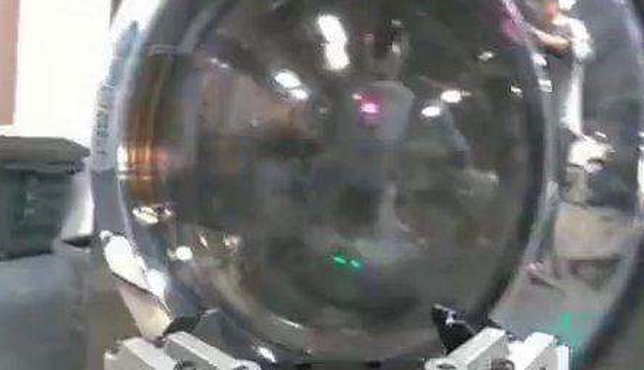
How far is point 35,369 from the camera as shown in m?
0.99

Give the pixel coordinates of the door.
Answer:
(331,145)

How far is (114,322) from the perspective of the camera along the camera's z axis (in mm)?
621

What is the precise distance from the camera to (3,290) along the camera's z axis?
1370mm

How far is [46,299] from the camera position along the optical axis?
1361 mm

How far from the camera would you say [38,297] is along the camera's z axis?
1354mm

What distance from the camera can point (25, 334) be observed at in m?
1.14
